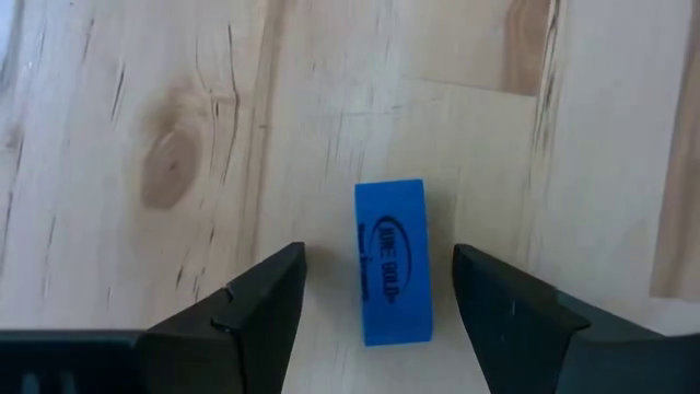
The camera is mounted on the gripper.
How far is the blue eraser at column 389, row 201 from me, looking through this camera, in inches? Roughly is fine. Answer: 4 inches
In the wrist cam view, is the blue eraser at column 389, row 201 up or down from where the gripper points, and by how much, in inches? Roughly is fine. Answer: 1 inch up
